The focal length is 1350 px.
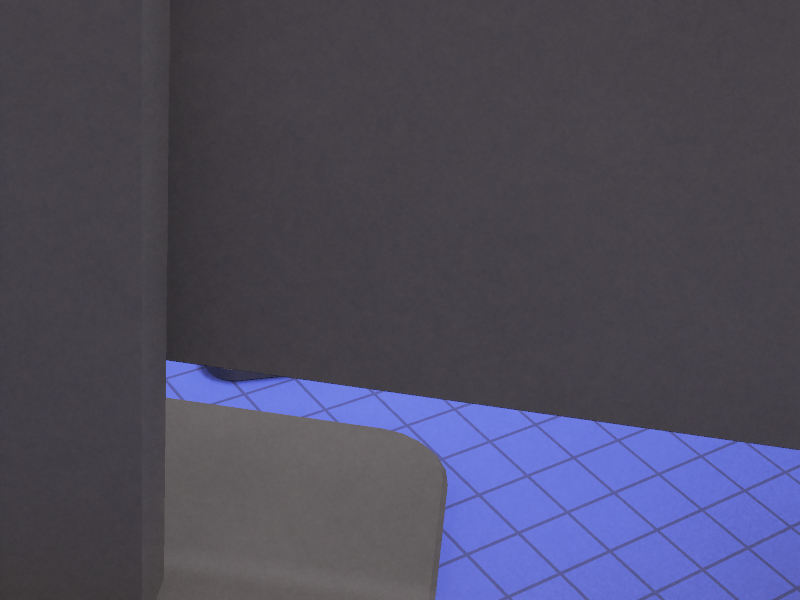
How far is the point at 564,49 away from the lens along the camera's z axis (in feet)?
1.017

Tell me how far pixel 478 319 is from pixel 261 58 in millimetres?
88

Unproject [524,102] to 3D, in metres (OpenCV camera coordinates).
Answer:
(0.029, -0.047, 0.318)

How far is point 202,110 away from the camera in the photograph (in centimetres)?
32.7

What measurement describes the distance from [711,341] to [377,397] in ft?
0.626

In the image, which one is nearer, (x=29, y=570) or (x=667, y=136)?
(x=667, y=136)

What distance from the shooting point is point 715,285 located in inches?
13.33

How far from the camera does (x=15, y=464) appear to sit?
358 millimetres

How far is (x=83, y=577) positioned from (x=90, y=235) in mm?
111

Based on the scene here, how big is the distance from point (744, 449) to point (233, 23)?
0.285 meters

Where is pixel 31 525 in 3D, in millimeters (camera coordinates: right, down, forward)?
(-101, 62, 369)

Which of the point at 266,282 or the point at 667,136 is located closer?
the point at 667,136

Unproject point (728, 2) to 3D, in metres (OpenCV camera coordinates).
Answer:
(0.073, -0.066, 0.301)

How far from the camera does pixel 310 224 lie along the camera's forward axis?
34.1 centimetres

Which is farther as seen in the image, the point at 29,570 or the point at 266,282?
the point at 29,570

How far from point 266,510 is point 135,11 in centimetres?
20.0

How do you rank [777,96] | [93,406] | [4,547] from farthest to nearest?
[4,547]
[93,406]
[777,96]

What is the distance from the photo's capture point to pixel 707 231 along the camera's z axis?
1.085 feet

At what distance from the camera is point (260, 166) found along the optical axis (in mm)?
334

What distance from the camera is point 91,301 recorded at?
1.076 feet

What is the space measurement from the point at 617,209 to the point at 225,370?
220 millimetres

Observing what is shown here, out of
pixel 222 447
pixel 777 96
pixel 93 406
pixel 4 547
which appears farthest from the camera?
pixel 222 447

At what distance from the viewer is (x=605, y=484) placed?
484mm
